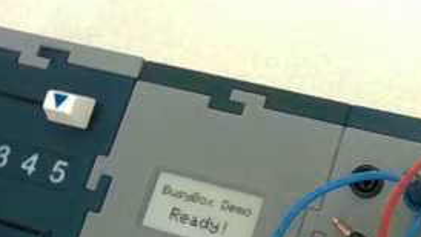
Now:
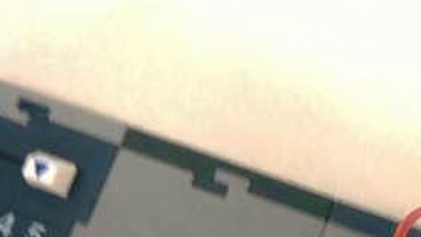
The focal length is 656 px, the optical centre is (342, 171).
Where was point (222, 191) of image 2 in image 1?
[238, 109]
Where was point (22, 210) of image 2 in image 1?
[45, 148]
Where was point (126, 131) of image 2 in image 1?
[143, 65]
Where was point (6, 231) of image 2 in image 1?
[31, 170]
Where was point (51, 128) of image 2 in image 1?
[70, 69]
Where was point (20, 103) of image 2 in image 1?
[41, 51]
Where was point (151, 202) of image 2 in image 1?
[169, 128]
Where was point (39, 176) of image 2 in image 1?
[58, 106]
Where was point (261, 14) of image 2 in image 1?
out of view
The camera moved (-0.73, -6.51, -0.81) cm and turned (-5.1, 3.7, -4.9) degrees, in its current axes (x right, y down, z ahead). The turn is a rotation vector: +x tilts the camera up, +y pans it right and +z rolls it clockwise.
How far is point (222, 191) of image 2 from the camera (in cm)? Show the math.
Same point in image 1: (238, 109)
Lens distortion: small
With the camera's turn undone = (238, 109) rotated by (5.1, -3.7, 4.9) degrees = (201, 38)
Parallax in y = 38 - 191 = -153 px
Pixels from centre = 38 - 171 = -133 px
Depth = (focal length · move down - pixels from centre · move ahead) / parallax = (656 · (-6.51) - (-133) · (-0.81)) / (-153) = (-4270.56 - 107.73) / (-153) = -4378.29 / (-153) = 28.6 cm
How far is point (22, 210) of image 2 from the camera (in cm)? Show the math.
Same point in image 1: (45, 148)
Lens distortion: small
With the camera's turn undone = (45, 148) rotated by (5.1, -3.7, 4.9) degrees = (-5, 59)
Parallax in y = 59 - 210 = -151 px
Pixels from centre = 59 - 171 = -112 px
Depth = (focal length · move down - pixels from centre · move ahead) / parallax = (656 · (-6.51) - (-112) · (-0.81)) / (-151) = (-4270.56 - 90.72) / (-151) = -4361.28 / (-151) = 28.9 cm
